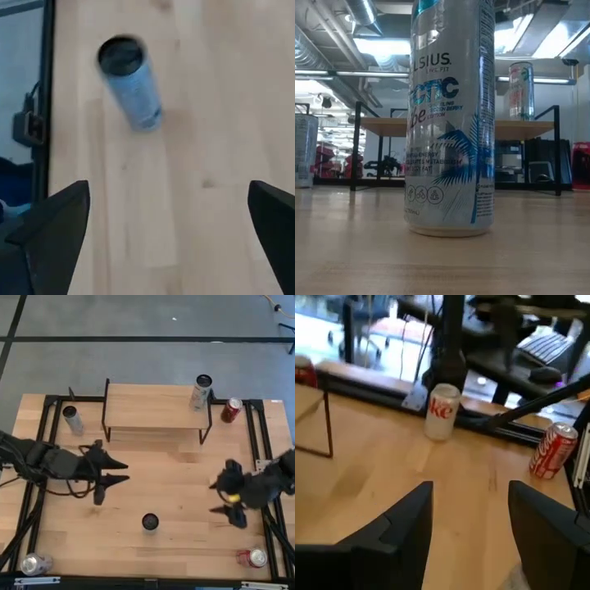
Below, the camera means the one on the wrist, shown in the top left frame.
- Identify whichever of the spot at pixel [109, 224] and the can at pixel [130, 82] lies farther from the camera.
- the spot at pixel [109, 224]
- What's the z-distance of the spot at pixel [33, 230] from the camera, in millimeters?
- about 66 mm
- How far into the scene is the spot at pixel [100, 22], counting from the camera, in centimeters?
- about 50.8 cm
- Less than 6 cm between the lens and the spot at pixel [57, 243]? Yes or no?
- no
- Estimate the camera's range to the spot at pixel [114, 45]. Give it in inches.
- about 11.3 in
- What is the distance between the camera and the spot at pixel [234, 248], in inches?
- about 13.7 in
